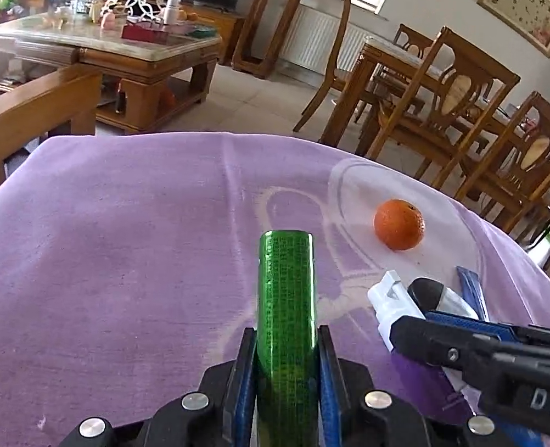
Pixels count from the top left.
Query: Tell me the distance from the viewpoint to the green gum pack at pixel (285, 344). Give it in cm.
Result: Roughly 10.0 cm.
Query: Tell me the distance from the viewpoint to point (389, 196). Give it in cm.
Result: Roughly 28.1 cm.
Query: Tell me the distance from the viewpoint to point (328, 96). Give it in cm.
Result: Roughly 260.6 cm.
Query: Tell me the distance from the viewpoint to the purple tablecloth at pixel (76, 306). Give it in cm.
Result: Roughly 12.8 cm.
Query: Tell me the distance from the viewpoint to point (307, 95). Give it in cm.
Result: Roughly 276.7 cm.
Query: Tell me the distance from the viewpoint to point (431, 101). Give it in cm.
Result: Roughly 142.9 cm.
